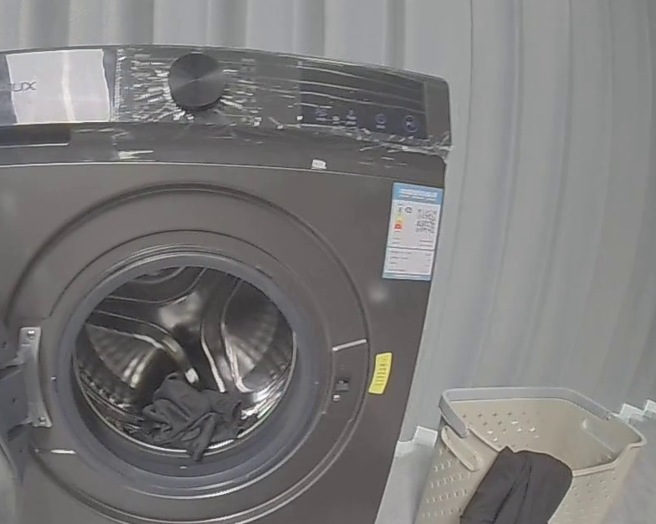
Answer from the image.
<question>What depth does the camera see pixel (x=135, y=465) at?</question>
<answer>About 48.7 cm.</answer>
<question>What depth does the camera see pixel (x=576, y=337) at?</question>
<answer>About 149.7 cm.</answer>
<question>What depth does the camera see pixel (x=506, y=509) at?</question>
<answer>About 60.6 cm.</answer>
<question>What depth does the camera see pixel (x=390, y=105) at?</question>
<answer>About 50.0 cm.</answer>
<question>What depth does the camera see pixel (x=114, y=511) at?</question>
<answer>About 47.2 cm.</answer>
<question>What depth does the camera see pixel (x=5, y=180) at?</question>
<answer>About 37.1 cm.</answer>
